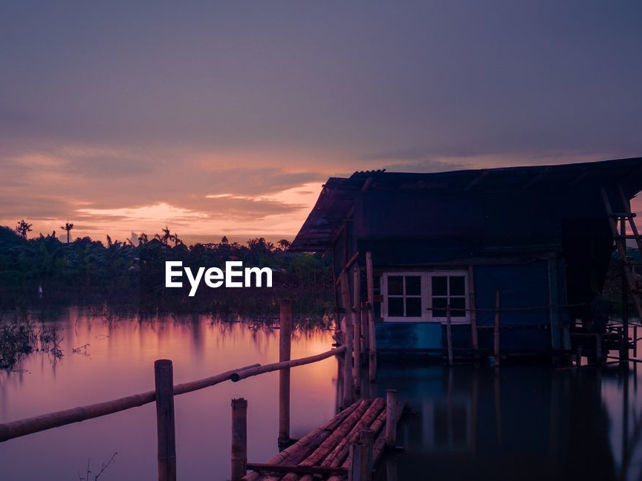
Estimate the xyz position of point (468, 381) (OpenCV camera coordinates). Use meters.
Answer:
(3.19, 3.07, 14.00)

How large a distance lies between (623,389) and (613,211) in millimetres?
5104

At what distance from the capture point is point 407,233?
16397 millimetres

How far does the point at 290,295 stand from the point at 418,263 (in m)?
21.0

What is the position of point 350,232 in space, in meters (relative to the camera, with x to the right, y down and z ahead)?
(0.86, -0.22, 19.19)

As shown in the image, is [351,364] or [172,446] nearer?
[172,446]

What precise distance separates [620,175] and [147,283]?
1307 inches

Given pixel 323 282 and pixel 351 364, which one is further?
pixel 323 282

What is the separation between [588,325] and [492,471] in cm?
1102

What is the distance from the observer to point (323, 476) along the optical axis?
22.1 feet

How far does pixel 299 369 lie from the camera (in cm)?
1699

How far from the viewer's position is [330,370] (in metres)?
17.0

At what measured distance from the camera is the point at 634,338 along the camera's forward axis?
17423 millimetres

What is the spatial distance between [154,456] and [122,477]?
0.98 metres

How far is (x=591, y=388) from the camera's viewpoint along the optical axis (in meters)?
13.2

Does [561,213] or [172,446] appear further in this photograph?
[561,213]

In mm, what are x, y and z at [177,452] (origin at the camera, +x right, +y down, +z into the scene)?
(-2206, 3258, 9577)

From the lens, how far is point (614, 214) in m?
15.9

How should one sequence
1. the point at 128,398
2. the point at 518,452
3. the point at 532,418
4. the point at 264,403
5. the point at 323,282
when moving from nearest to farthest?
the point at 128,398
the point at 518,452
the point at 532,418
the point at 264,403
the point at 323,282

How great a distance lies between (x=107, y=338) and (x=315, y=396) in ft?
38.4

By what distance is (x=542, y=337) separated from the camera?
16513 millimetres

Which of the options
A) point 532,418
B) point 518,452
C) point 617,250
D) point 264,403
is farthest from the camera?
point 617,250

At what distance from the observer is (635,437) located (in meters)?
9.51
